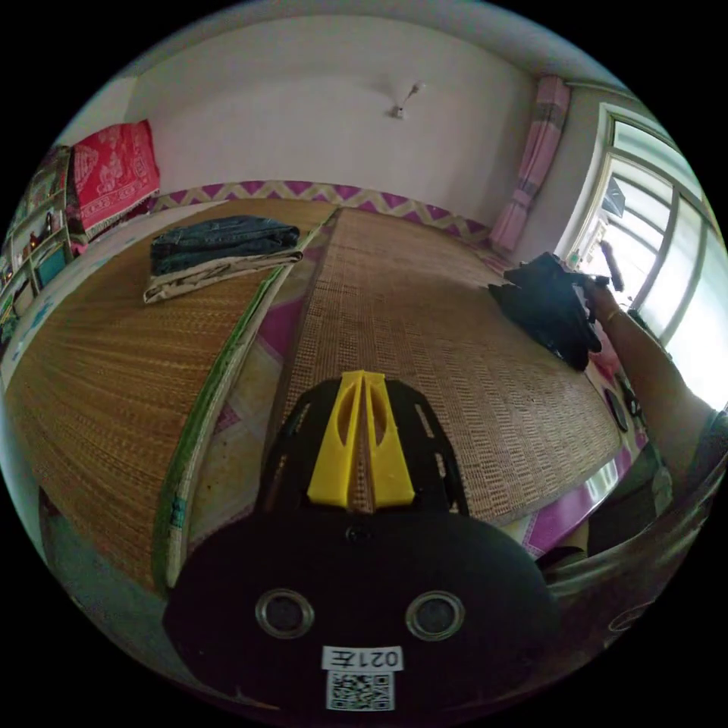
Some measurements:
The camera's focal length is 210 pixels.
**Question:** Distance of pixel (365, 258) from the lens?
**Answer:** Close to 73.6 cm.

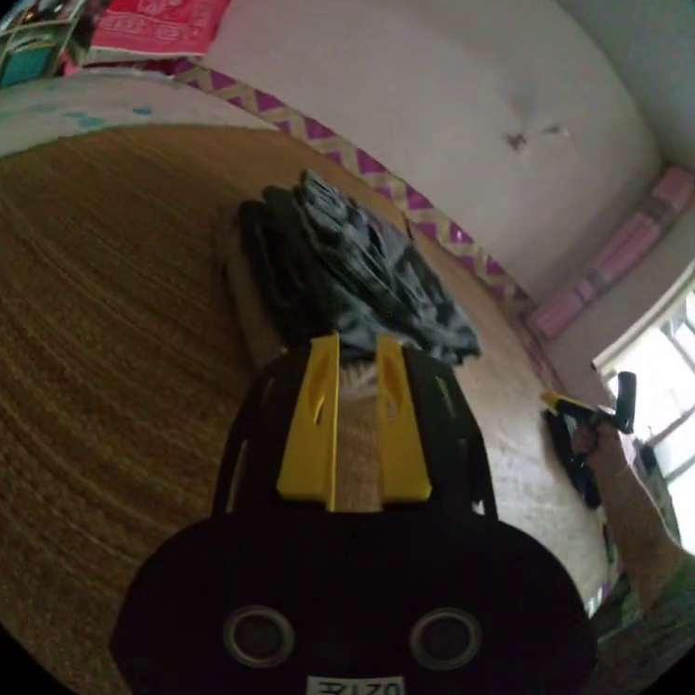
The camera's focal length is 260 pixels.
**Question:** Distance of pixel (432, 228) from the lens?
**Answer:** Close to 192.3 cm.

